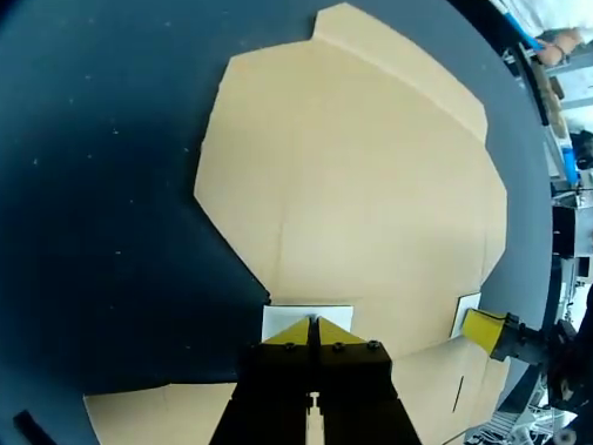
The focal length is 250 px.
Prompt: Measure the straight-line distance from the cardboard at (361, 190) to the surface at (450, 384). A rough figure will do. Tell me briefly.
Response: Roughly 0.20 meters.

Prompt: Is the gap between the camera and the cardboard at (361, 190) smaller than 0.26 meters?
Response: Yes.

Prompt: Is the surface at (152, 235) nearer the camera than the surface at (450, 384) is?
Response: Yes.

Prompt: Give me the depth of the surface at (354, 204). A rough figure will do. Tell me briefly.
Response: About 0.12 meters.

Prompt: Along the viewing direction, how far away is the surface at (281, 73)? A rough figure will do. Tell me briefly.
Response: It's about 0.11 meters away.

